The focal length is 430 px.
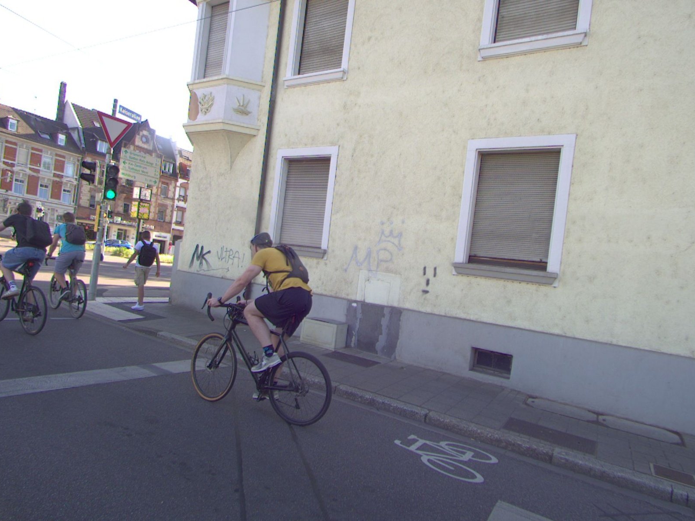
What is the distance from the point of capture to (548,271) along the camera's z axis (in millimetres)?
6148

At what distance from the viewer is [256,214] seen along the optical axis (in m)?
9.20

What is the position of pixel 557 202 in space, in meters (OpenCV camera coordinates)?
(2.99, -0.80, 6.11)

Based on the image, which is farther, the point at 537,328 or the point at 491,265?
the point at 491,265

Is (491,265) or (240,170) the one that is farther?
(240,170)

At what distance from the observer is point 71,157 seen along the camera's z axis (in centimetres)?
5424

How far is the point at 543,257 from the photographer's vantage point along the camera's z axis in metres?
6.29

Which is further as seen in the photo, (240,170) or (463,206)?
(240,170)

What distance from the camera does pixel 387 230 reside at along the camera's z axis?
7524 millimetres

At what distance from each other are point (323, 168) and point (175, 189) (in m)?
64.5

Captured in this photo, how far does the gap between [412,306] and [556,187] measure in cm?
279

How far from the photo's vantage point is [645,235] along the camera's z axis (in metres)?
5.55

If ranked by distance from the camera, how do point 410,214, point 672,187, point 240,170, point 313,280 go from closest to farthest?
point 313,280, point 672,187, point 410,214, point 240,170

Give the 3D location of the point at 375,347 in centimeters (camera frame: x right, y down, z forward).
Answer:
(49, 145, 736)

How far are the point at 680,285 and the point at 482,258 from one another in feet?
8.27

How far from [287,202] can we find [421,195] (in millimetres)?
3036

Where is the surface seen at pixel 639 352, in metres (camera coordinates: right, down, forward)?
(3.73, 1.13, 5.42)

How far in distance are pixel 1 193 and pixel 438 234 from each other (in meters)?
57.7

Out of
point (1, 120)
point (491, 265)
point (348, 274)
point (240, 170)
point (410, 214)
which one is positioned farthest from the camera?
point (1, 120)

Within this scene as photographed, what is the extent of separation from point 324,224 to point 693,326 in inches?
230

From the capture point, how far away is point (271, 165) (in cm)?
903

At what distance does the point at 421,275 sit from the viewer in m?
7.12

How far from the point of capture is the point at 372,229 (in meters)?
7.69
